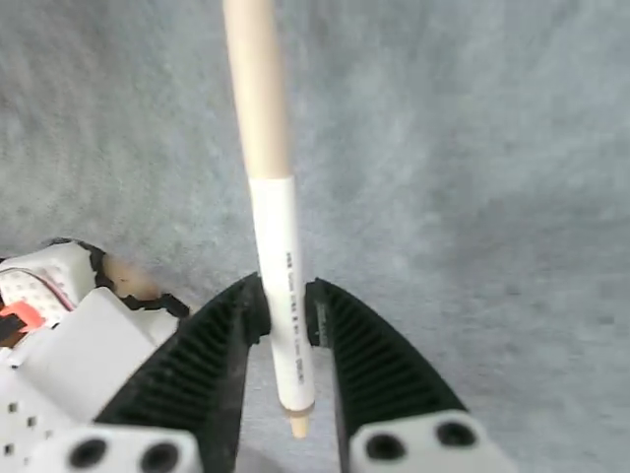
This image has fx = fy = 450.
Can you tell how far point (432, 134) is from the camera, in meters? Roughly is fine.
0.14 m
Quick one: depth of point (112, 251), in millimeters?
216 mm
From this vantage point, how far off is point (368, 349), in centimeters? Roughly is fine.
10 cm
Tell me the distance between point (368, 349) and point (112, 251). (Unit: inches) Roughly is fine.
6 in
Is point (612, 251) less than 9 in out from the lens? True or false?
True
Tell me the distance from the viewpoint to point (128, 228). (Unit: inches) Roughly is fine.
8 in
